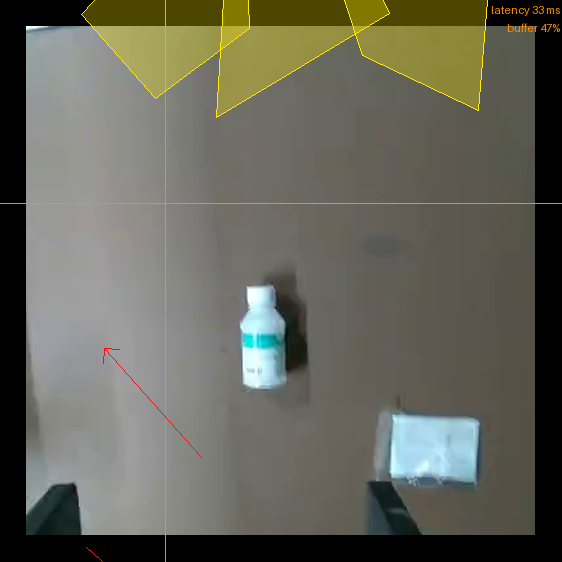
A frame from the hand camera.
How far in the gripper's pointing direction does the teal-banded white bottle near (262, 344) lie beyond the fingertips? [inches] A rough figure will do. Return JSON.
{"value_in": 13}
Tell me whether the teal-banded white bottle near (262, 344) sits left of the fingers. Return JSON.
{"value": false}
